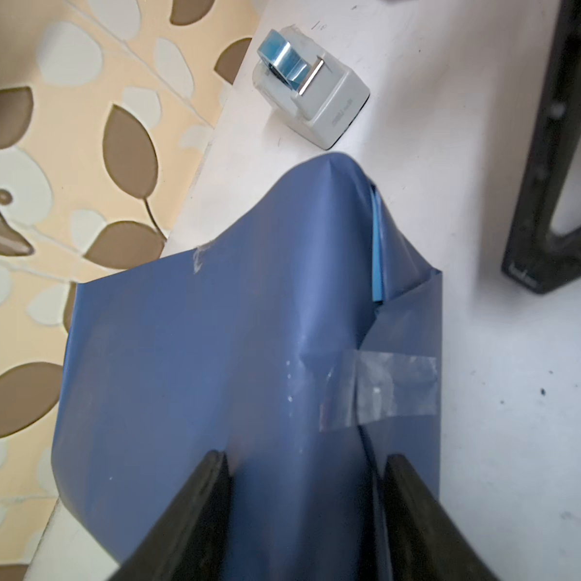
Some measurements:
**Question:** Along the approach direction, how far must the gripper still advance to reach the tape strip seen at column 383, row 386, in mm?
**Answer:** 10 mm

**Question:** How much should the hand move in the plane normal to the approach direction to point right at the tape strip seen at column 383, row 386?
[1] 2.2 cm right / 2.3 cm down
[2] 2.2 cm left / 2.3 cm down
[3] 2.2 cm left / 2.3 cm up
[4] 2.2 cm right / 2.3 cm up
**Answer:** 4

